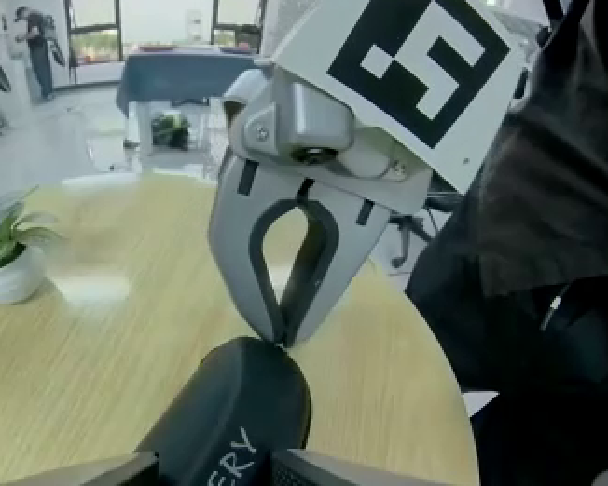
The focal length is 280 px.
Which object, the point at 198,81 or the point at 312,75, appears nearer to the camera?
the point at 312,75

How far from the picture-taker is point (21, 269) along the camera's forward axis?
0.139 m

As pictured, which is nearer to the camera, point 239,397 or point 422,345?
point 239,397

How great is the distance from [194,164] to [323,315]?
2.198 metres

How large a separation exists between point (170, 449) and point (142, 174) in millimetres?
358

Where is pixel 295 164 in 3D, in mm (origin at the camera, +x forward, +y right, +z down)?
(134, -3, -36)

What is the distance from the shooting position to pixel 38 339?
0.440 ft

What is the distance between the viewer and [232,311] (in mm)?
210

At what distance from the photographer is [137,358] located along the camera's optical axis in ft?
0.506

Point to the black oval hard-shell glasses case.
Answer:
[252, 391]

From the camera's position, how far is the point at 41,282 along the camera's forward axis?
0.562 feet

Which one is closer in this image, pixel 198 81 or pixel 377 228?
pixel 377 228

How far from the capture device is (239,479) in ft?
0.296

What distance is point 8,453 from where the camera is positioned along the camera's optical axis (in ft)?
0.238

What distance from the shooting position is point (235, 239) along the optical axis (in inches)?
5.54

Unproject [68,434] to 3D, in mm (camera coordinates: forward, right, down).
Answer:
(99, -132, 108)

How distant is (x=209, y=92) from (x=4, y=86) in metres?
3.705

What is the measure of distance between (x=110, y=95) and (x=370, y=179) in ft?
16.135
